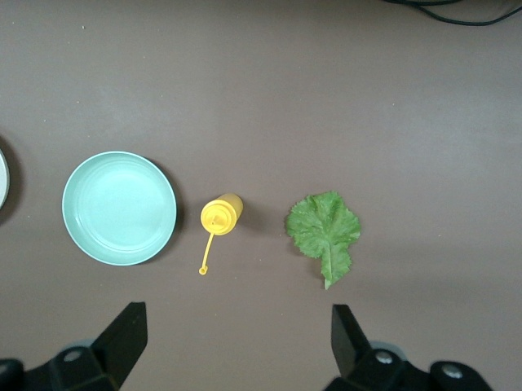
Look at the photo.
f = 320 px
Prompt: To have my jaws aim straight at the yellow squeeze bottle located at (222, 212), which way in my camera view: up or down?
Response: Up.

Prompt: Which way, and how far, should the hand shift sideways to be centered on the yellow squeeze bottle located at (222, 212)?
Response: Left: 0.039 metres.

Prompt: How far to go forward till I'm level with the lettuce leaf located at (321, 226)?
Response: 0.384 metres.

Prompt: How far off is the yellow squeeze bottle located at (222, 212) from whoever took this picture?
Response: 0.408 metres.

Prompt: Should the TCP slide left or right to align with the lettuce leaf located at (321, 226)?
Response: Right.

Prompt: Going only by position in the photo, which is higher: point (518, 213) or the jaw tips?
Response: Point (518, 213).

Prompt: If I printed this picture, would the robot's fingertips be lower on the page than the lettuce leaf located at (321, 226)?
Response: Yes.

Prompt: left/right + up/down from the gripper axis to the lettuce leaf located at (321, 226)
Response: Right: 0.117 metres and down: 0.036 metres.

